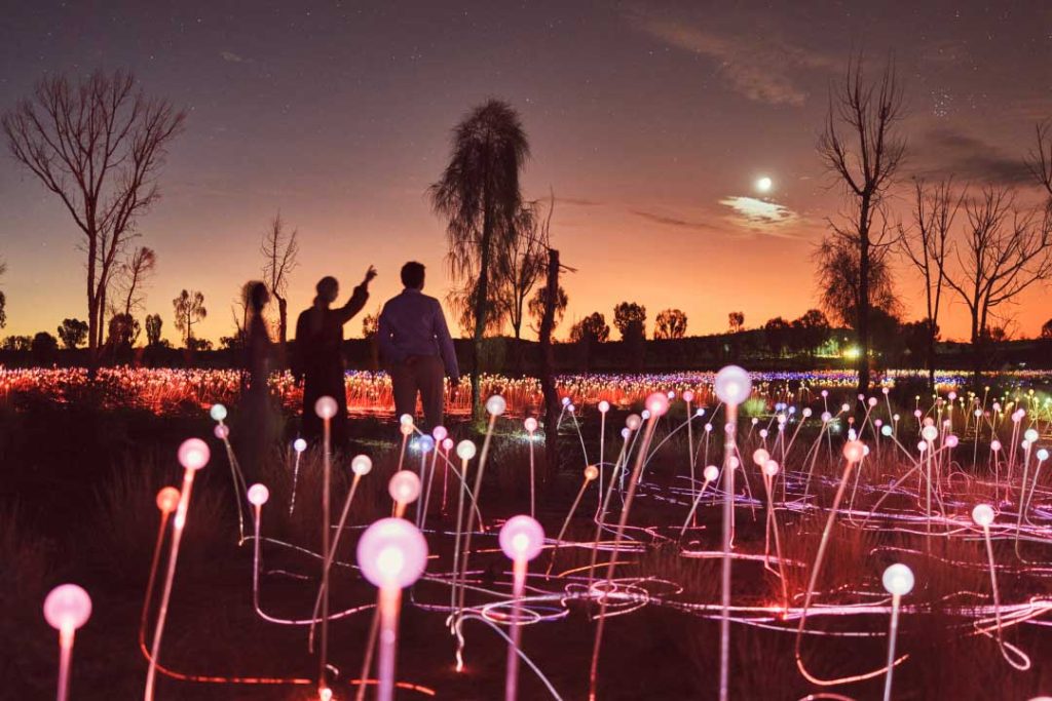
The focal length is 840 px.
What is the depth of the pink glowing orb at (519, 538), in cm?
233.4
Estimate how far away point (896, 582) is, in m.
2.406
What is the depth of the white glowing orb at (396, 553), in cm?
147.8
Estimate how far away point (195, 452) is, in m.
2.686
